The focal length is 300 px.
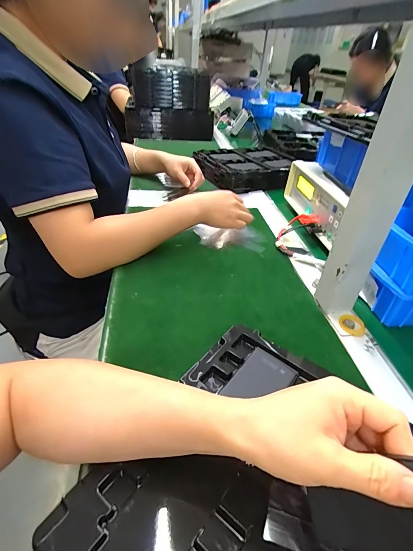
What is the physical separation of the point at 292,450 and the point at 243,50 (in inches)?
84.07

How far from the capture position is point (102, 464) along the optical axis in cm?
25.0

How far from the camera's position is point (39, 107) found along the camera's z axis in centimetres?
43.3

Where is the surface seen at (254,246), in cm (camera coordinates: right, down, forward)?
(9.0, -5.4, 56.7)

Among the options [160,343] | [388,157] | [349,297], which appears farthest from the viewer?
[349,297]

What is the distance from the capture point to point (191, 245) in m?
0.56

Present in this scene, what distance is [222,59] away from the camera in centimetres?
192.2

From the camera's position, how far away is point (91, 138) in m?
0.54

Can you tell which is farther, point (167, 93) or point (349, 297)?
point (167, 93)

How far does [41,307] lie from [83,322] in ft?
0.29

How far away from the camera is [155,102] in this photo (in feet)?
3.92

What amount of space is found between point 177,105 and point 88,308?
0.85 m

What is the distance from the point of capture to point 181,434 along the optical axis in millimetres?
219

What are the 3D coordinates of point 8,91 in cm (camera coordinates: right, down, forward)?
(-28.5, -26.4, 43.7)

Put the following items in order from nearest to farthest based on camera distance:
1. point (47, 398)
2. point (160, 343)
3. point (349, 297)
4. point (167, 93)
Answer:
point (47, 398), point (160, 343), point (349, 297), point (167, 93)

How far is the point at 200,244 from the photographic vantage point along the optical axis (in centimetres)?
56.1

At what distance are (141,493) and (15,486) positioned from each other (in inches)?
35.20

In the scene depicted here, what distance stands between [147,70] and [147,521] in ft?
4.02

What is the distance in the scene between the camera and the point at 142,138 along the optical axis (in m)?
1.10

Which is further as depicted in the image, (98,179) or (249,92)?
(249,92)

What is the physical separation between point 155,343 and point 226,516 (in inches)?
7.40

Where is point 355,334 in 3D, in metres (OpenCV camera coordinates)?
(0.199, 0.079, 0.406)
